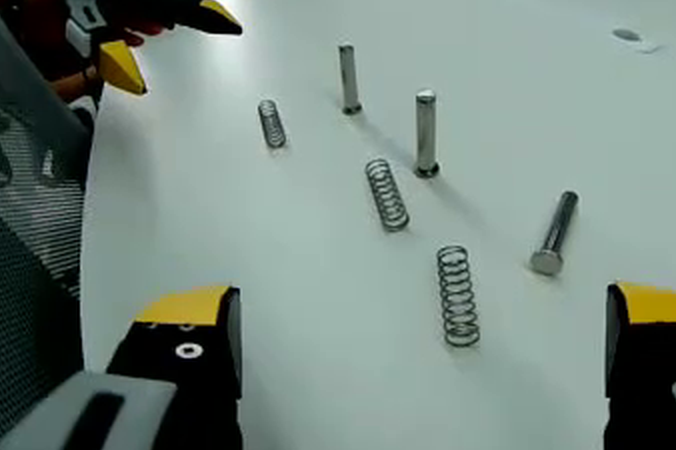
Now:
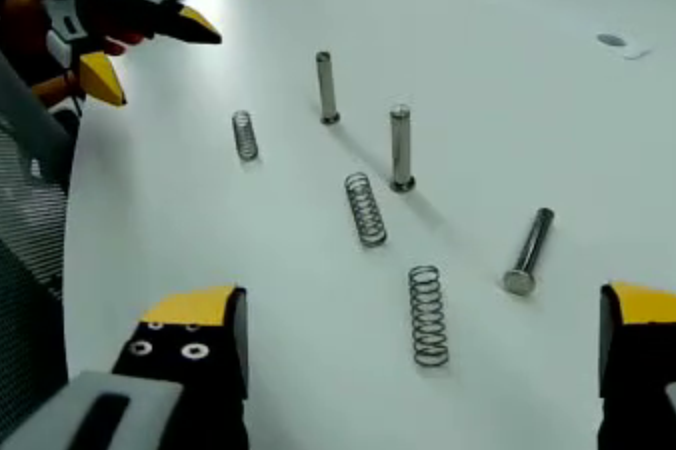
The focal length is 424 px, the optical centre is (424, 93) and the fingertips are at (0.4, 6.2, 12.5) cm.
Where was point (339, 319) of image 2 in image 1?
[364, 301]
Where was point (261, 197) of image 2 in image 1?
[285, 183]
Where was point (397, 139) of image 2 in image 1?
[422, 124]
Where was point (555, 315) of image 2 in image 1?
[580, 295]
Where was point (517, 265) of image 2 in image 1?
[543, 245]
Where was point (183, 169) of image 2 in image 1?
[205, 157]
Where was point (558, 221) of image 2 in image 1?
[581, 205]
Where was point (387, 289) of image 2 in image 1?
[412, 271]
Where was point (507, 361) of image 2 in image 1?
[534, 341]
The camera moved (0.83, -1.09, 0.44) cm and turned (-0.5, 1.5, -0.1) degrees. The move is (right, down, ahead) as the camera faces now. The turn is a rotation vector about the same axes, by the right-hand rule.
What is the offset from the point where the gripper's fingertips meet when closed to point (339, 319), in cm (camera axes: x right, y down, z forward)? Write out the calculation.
Match in image 1: (364, 301)
Lens distortion: too large to triangulate
Depth by eye ≈ 18.4 cm
Right of the camera ≈ -4.2 cm
Down from the camera ≈ 11.1 cm
From the fingertips = (right, down, depth) - fingertips = (-4.2, 11.1, 18.4) - (0.4, 6.2, 12.5) = (-4.6, 4.9, 5.9) cm
Would the fingertips close on that exact spot? no
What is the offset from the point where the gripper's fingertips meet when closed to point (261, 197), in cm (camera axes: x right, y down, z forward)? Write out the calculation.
Match in image 1: (285, 183)
Lens distortion: too large to triangulate
Depth by eye ≈ 25.9 cm
Right of the camera ≈ -10.7 cm
Down from the camera ≈ 6.8 cm
From the fingertips = (right, down, depth) - fingertips = (-10.7, 6.8, 25.9) - (0.4, 6.2, 12.5) = (-11.1, 0.6, 13.4) cm
Would the fingertips close on that exact spot? no
